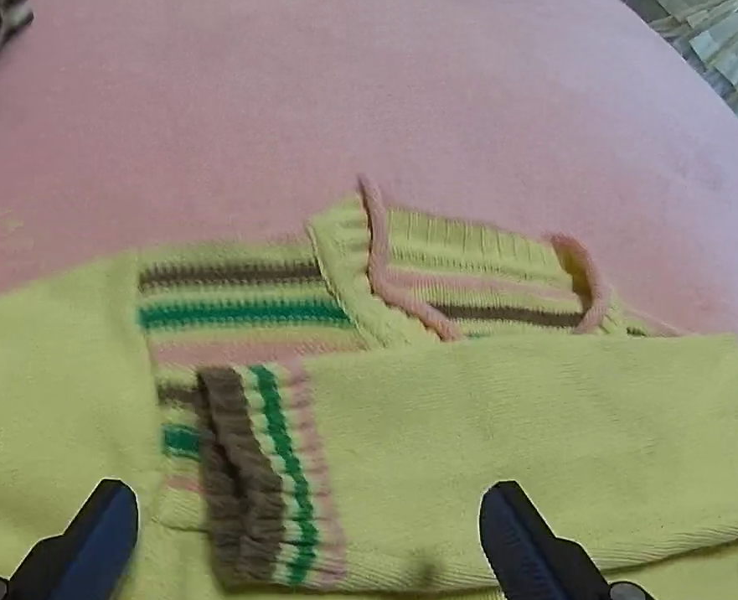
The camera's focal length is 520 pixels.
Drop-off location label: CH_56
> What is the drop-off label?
The drop-off label is CH_56.
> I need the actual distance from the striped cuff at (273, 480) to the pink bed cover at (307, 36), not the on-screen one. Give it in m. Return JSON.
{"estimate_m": 0.305}
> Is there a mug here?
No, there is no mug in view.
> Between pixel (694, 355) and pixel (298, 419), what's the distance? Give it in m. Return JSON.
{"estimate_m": 0.220}
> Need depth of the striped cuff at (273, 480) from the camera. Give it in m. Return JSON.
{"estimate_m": 0.138}
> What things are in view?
A yellow striped sweater, a pink cloth surface and two dark gripper fingers are in view.
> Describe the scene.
A pale yellow knitted garment with brown, green and pink stripes lies on a pink surface. One sleeve is folded across its front, and two dark gripper fingers show at the bottom of the view.
